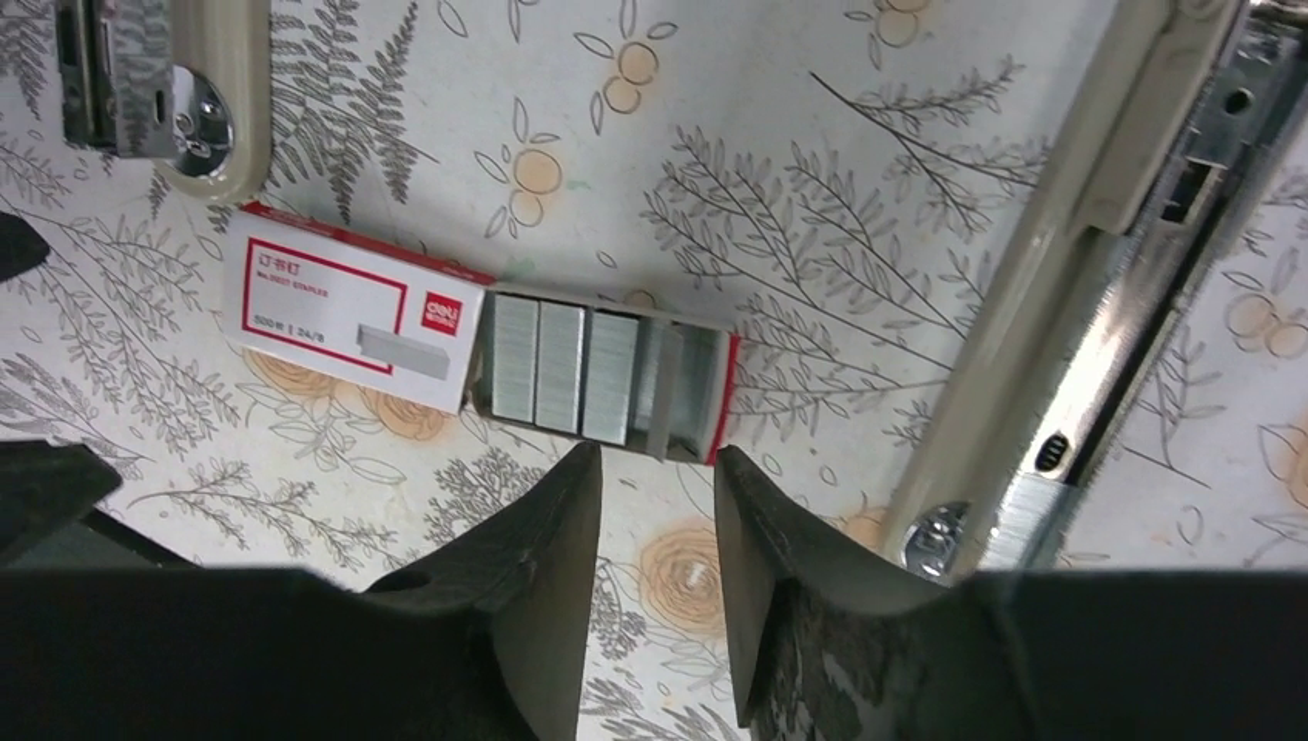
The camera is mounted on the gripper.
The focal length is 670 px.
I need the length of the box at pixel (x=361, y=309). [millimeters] roughly 68 millimeters
